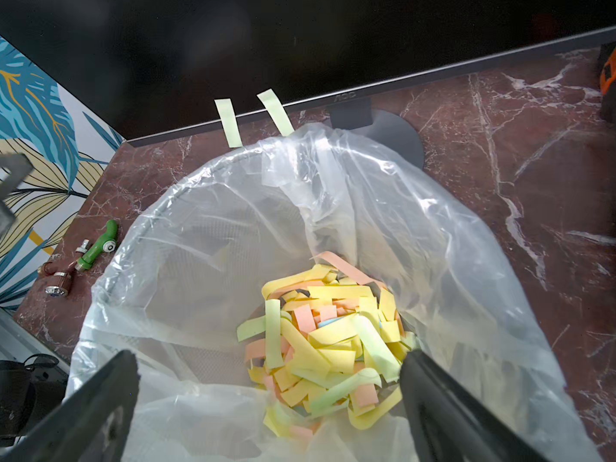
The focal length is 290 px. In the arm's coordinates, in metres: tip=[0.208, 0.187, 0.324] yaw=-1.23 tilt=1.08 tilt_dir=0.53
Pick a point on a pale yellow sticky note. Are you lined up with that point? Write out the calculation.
Pale yellow sticky note: pixel (267, 97)
Spot straight below the gripper: (349, 391)
Gap right in the picture ≈ -0.042 m
Gap up in the picture ≈ 0.265 m
Picture right, in the arm's axes = (cos(yaw), sin(yaw)) = (cos(-1.23), sin(-1.23)) = (0.334, -0.942)
Picture up, in the arm's axes = (-sin(yaw), cos(yaw)) = (0.942, 0.334)
Move = gap right · picture right + gap up · picture up = -0.042 · (0.334, -0.942) + 0.265 · (0.942, 0.334) = (0.236, 0.128) m
Goal = tip + move = (0.208, 0.187) + (0.236, 0.128) = (0.444, 0.315) m
Length of the move = √(0.236² + 0.128²) = 0.268 m
Lined up (within 0.02 m)? 0.268 ≥ 0.02, so no
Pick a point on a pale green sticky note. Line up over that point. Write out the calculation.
Pale green sticky note: pixel (253, 326)
Spot straight below the gripper: (349, 391)
Gap right in the picture ≈ -0.100 m
Gap up in the picture ≈ 0.060 m
Picture right, in the arm's axes = (cos(yaw), sin(yaw)) = (cos(-1.23), sin(-1.23)) = (0.334, -0.942)
Picture up, in the arm's axes = (-sin(yaw), cos(yaw)) = (0.942, 0.334)
Move = gap right · picture right + gap up · picture up = -0.100 · (0.334, -0.942) + 0.060 · (0.942, 0.334) = (0.023, 0.114) m
Goal = tip + move = (0.208, 0.187) + (0.023, 0.114) = (0.231, 0.301) m
Length of the move = √(0.023² + 0.114²) = 0.116 m
Lined up before the move (within 0.02 m)? 0.116 ≥ 0.02, so no
